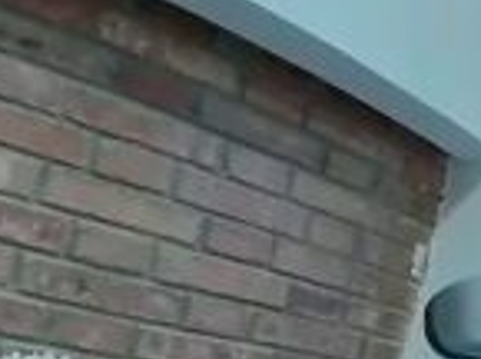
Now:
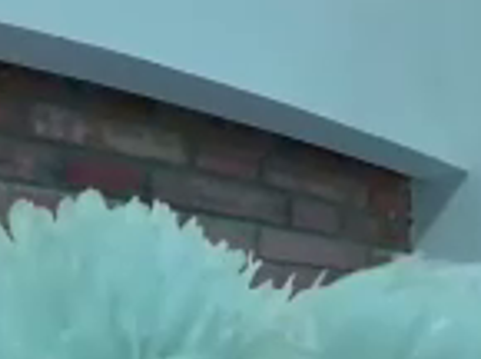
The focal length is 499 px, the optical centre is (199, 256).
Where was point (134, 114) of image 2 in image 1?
[196, 38]
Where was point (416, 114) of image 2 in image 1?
[464, 91]
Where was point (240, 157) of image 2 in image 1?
[288, 99]
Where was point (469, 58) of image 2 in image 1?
out of view
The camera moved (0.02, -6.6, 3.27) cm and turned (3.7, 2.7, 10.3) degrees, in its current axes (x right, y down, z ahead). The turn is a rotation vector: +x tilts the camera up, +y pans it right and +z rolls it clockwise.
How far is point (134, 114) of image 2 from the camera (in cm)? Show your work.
Same point in image 1: (196, 38)
Lens distortion: too large to triangulate
Estimated depth ≈ 68.4 cm
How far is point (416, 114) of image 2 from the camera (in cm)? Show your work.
Same point in image 1: (464, 91)
Lens distortion: too large to triangulate
Estimated depth ≈ 75.9 cm
